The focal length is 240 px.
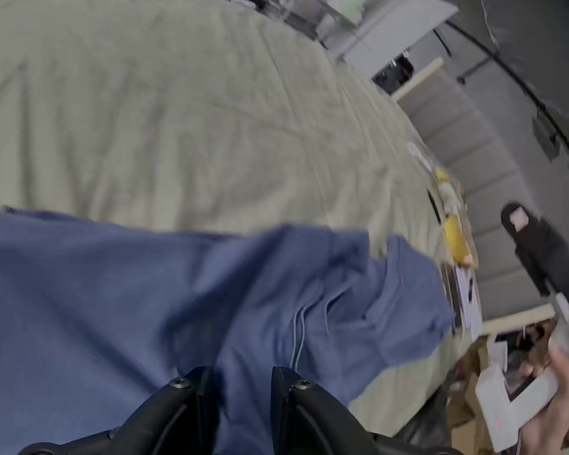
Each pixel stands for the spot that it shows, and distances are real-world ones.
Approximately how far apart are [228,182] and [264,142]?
0.078m

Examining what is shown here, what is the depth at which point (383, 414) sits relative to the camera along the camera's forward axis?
0.637 feet

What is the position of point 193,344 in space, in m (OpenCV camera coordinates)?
(-0.050, 0.065, 0.115)

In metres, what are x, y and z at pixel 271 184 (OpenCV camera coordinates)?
(-0.011, -0.039, 0.215)

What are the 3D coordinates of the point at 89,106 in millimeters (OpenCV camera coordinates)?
(-150, -108, 136)

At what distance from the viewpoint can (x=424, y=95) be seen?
96.3 cm

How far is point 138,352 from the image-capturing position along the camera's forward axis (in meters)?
0.094

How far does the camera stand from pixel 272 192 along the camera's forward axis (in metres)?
0.211

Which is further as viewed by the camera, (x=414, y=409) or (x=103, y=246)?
(x=414, y=409)

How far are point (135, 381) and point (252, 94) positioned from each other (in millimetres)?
311

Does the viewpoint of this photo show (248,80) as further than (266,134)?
Yes

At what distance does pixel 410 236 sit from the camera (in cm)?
38.1

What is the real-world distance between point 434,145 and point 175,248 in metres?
1.163

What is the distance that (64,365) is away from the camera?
2.69 inches

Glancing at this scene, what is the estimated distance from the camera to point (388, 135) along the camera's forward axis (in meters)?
0.592

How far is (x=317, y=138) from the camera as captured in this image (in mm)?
313

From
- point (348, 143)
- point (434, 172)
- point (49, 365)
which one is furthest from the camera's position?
point (434, 172)

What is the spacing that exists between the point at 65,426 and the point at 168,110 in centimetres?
24.2

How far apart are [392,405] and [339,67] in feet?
2.949

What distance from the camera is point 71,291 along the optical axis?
86 mm

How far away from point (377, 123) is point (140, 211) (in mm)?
612

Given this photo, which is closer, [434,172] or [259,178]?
[259,178]

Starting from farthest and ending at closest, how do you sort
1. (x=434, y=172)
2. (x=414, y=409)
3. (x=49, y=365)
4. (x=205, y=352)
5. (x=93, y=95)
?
(x=434, y=172)
(x=414, y=409)
(x=93, y=95)
(x=205, y=352)
(x=49, y=365)
